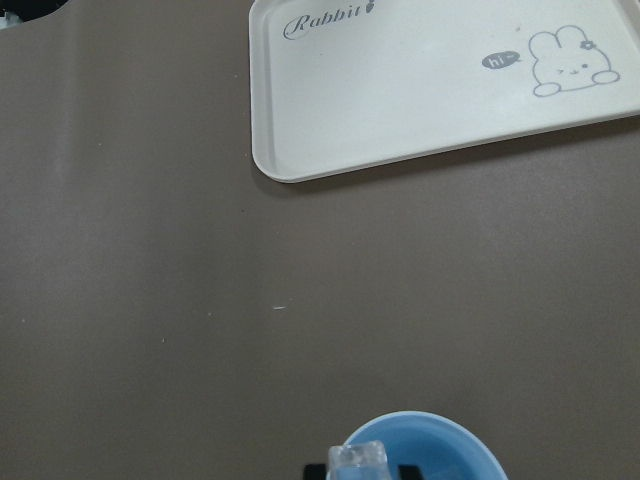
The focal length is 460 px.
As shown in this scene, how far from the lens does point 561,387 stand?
263mm

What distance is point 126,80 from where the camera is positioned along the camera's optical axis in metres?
0.454

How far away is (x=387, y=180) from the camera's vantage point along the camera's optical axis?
1.125 ft

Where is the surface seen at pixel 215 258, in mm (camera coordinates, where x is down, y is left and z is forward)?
(15, 80, 349)

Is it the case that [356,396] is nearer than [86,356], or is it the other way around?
[356,396]

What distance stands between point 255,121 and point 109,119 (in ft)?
0.515

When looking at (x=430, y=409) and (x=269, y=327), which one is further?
(x=269, y=327)

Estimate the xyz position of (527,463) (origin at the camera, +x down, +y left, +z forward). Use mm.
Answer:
(123, -112, 251)

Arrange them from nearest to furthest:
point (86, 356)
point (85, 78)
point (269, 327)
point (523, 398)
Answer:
point (523, 398), point (269, 327), point (86, 356), point (85, 78)

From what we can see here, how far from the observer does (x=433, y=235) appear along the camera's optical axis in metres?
0.317

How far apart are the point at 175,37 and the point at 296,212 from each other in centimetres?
25.1

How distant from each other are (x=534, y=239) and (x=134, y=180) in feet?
1.047

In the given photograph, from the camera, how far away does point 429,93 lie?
0.365 meters

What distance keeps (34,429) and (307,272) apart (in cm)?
22.2

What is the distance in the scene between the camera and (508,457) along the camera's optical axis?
255 millimetres

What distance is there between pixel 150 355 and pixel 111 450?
0.064 metres

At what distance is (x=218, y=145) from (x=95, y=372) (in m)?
0.201

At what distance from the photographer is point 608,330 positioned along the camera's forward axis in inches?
10.59

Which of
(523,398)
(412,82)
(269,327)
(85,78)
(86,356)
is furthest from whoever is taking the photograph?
(85,78)

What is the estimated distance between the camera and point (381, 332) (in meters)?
0.298

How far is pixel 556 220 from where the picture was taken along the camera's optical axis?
302mm

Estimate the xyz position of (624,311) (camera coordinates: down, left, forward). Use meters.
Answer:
(0.043, -0.178, 0.271)
